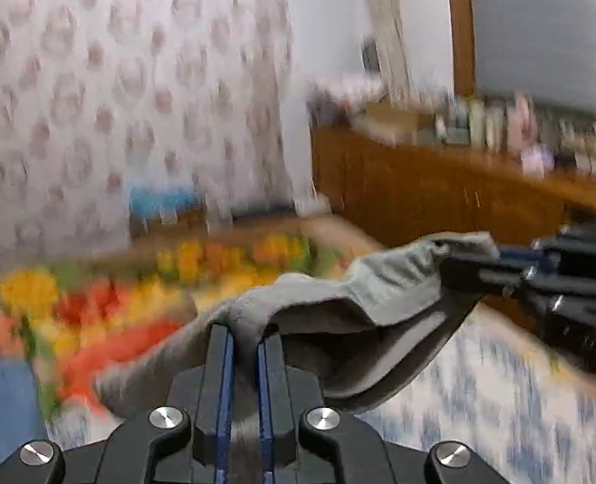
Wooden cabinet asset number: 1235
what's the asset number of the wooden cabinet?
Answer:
1235
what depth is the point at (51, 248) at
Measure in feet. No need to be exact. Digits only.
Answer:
6
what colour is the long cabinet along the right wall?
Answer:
Reddish brown
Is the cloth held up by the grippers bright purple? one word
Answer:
Grey
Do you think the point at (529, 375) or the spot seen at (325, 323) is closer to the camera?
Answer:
spot seen at (325, 323)
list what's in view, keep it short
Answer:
Grey cloth, black grippers, patterned curtain, wooden cabinet, cluttered bottles, floral fabric
